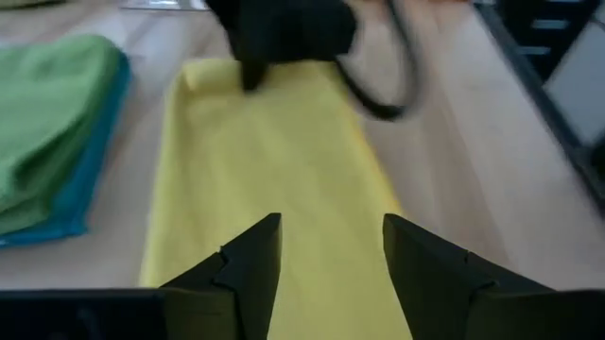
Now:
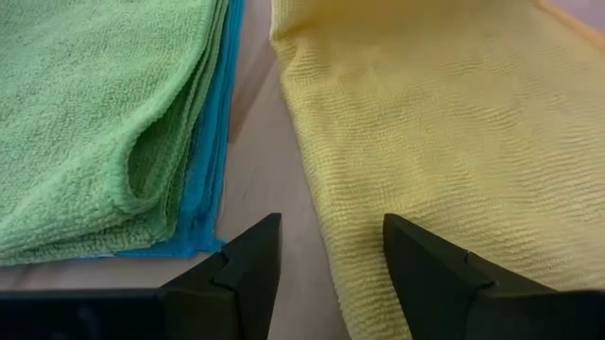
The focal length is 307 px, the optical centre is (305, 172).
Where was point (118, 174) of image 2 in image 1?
[6, 177]
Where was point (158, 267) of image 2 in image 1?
[36, 248]
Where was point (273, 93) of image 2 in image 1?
[137, 138]
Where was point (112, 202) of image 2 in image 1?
[3, 193]
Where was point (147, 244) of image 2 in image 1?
[26, 224]
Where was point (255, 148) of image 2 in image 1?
[118, 172]
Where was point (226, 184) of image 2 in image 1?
[94, 195]
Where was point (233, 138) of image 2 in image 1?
[104, 167]
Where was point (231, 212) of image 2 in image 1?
[94, 210]
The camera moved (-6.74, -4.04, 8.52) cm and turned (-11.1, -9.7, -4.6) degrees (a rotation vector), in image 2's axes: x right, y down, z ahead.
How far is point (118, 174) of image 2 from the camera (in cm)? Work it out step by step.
Same point in image 1: (6, 177)
Lens distortion: small
Without the rotation = (6, 177) rotated by (11.1, 9.7, 4.6) degrees = (91, 101)
Parallax in y = 101 − 174 = -73 px
Pixels from centre = 101 − 172 = -71 px
Depth = (focal length × move down − pixels from centre × move ahead) ÷ parallax = (307 × (-4.04) − (-71) × 8.52) ÷ (-73) = (-1240.28 − (-604.92)) ÷ (-73) = -635.36 ÷ (-73) = 8.7 cm
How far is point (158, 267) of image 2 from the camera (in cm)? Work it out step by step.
Same point in image 1: (36, 248)
Lens distortion: small
Without the rotation = (36, 248) rotated by (11.1, 9.7, 4.6) degrees = (119, 165)
Parallax in y = 165 − 267 = -102 px
Pixels from centre = 165 − 172 = -7 px
Depth = (focal length × move down − pixels from centre × move ahead) ÷ parallax = (307 × (-4.04) − (-7) × 8.52) ÷ (-102) = (-1240.28 − (-59.64)) ÷ (-102) = -1180.64 ÷ (-102) = 11.6 cm
